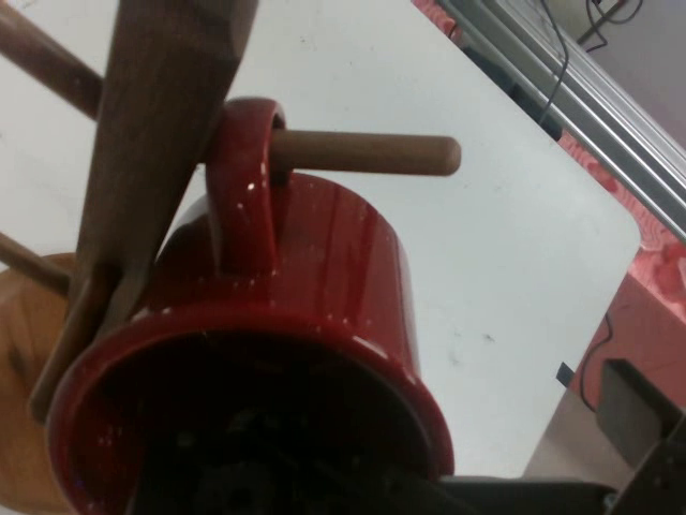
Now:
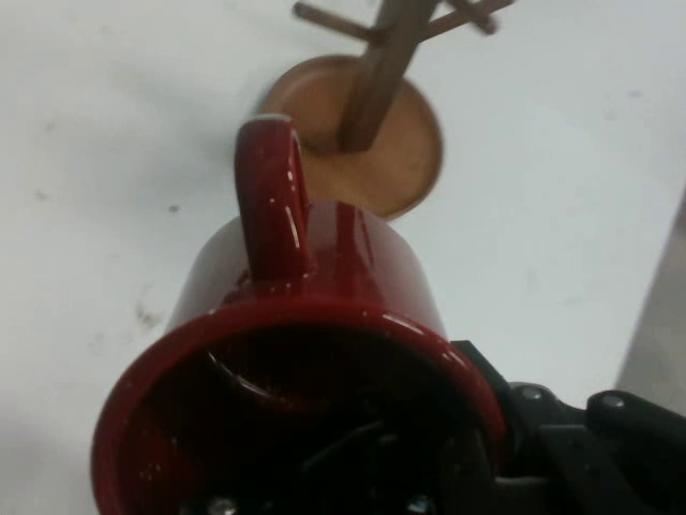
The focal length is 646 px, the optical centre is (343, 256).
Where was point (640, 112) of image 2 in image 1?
[486, 367]
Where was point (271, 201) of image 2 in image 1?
moved
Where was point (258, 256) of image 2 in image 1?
moved
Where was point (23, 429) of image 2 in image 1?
out of view
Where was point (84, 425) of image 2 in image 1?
out of view
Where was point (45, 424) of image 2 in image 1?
out of view
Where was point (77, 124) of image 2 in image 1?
out of view
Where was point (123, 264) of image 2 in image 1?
out of view
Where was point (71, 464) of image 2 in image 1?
out of view
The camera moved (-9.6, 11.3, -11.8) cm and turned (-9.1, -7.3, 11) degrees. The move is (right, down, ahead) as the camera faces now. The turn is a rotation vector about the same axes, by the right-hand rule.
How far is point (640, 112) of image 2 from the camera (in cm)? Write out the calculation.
Match in image 1: (486, 367)
Lens distortion: small
Corrected for the turn = (486, 367) rotated by (9.1, 7.3, -11) degrees = (582, 228)
Disparity in y = 228 - 112 = 116 px
Pixels from centre = 228 - 256 = -28 px
Depth = (focal length * move down - pixels from centre * move ahead) / disparity = (646 * 11.3 - (-28) * (-11.8)) / 116 = (7299.8 - 330.4) / 116 = 6969.4 / 116 = 60.1 cm
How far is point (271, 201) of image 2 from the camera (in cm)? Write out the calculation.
Match in image 1: it moved, so can't triangulate
Estimated depth ~ 12.6 cm
